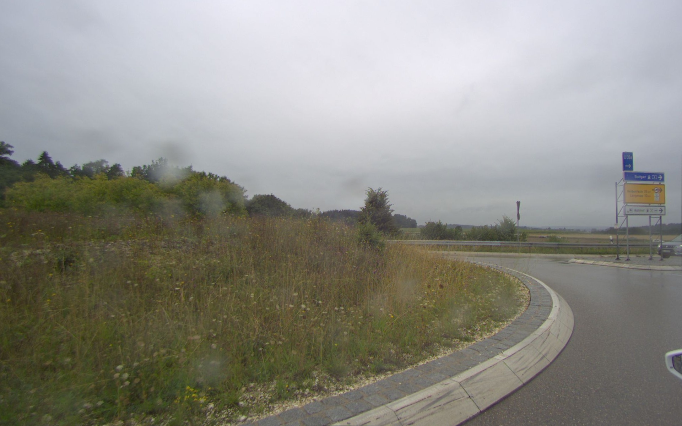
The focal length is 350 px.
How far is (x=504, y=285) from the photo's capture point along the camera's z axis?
724 cm

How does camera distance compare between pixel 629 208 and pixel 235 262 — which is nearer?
pixel 235 262

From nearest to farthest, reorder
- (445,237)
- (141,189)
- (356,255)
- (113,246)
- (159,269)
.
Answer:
(159,269)
(113,246)
(356,255)
(141,189)
(445,237)

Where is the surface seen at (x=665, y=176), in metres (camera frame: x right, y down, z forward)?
(15.85, -1.82, 17.24)

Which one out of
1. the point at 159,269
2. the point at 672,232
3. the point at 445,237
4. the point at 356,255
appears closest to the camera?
the point at 159,269

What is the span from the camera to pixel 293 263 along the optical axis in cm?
693

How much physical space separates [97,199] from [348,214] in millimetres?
7014

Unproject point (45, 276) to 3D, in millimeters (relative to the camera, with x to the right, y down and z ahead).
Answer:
(-3992, 779, 4677)

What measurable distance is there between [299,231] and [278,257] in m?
1.80

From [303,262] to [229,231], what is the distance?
7.62 ft

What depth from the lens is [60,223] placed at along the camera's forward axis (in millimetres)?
6525

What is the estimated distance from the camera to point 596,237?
3202cm

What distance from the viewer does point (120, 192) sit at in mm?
10988

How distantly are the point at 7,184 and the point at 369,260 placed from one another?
1112 cm

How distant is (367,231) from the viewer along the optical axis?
10.6 meters

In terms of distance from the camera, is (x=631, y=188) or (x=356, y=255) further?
(x=631, y=188)

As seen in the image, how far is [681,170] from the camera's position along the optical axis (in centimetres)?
1698

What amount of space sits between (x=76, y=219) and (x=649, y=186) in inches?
930

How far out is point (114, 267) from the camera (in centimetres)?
489

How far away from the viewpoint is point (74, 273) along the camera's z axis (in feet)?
16.2

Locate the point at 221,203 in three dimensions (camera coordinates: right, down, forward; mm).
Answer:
(-4199, -389, 11976)

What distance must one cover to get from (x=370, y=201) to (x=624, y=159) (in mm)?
22256

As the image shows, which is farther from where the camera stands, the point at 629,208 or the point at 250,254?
the point at 629,208
